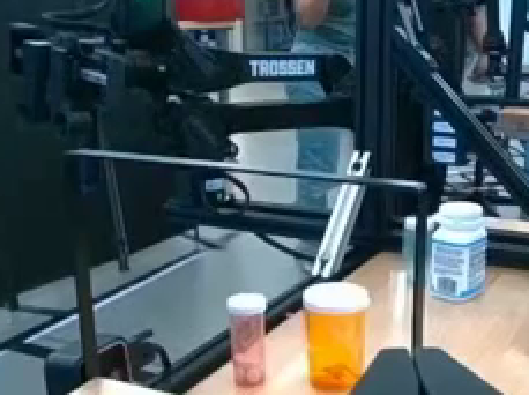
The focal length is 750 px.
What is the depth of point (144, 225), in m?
3.030
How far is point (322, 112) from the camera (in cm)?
107.9
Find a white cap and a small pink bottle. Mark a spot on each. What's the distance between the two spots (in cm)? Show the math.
White cap: pixel (338, 296), depth: about 51.3 cm
Small pink bottle: pixel (246, 306), depth: about 52.4 cm
Difference across the image: about 6.5 cm
Depth difference = 52.4 - 51.3 = 1.1 cm
Total distance = sqrt(difference across the image^2 + depth difference^2) = sqrt(6.5^2 + 1.1^2) = 6.6 cm
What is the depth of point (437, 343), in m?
0.596
